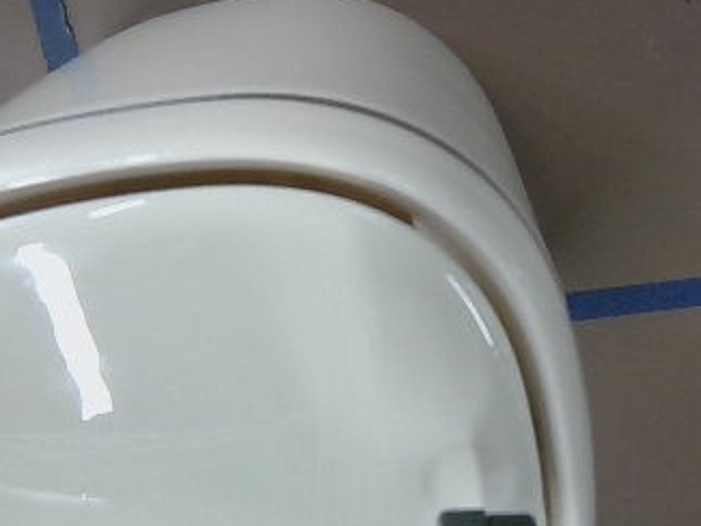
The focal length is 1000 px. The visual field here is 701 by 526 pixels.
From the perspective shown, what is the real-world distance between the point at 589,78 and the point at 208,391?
0.521 ft

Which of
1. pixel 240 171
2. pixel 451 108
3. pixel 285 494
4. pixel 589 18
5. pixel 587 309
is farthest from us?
pixel 587 309

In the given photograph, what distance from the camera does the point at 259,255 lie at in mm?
146

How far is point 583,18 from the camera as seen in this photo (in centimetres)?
26.2

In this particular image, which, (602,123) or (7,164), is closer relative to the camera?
(7,164)

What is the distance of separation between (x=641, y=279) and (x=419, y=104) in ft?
0.480

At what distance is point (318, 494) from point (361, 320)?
3.3 centimetres

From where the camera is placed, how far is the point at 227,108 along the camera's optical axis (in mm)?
150

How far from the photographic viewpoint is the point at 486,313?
152 millimetres

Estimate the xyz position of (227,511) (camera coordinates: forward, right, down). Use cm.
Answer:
(16.8, -2.0, 4.1)

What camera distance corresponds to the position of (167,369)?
0.511ft

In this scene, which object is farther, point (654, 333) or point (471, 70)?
point (654, 333)

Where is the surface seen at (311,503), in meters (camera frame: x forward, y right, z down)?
(0.166, -0.006, 0.039)

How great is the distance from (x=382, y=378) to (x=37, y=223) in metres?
0.056

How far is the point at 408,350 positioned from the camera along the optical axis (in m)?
0.153

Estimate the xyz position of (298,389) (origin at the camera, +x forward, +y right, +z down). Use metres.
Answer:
(0.156, -0.008, 0.019)

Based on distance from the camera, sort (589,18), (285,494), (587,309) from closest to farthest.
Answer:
(285,494) → (589,18) → (587,309)

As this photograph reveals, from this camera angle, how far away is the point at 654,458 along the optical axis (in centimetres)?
32.4

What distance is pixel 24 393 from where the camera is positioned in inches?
6.28

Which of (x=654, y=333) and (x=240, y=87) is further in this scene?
(x=654, y=333)

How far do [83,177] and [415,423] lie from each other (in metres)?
0.063

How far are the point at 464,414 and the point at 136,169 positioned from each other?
0.206 ft

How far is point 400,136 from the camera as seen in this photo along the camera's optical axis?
0.150 m
